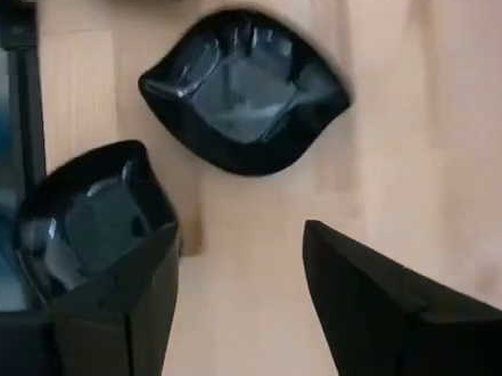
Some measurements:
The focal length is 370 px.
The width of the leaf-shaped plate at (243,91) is 9 centimetres.
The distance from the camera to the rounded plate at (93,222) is 20 centimetres.
